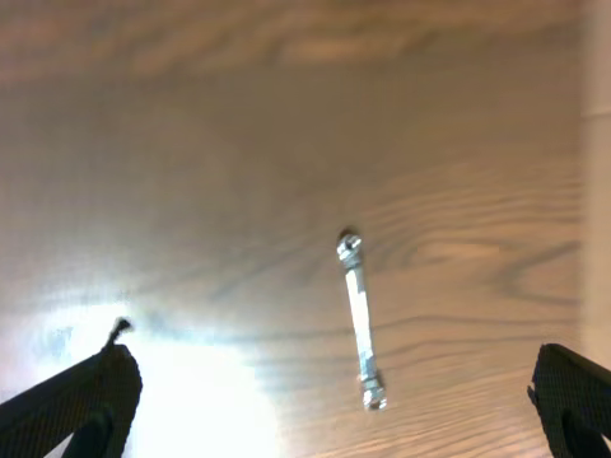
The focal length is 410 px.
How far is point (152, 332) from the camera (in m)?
0.331
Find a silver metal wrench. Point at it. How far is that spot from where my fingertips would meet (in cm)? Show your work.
Where the fingertips would meet: at (331, 378), depth ≈ 9.5 cm
Silver metal wrench: at (349, 248), depth ≈ 34.8 cm
Forward = object depth - fingertip depth = 34.8 - 9.5 = 25.3 cm
Right of the fingertips ≈ 1.5 cm
Down from the fingertips ≈ -1.7 cm
Distance = √(forward² + right² + down²) = √(25.3² + 1.5² + (-1.7)²) = 25.4 cm
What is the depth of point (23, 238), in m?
0.299
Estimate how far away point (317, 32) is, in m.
0.313
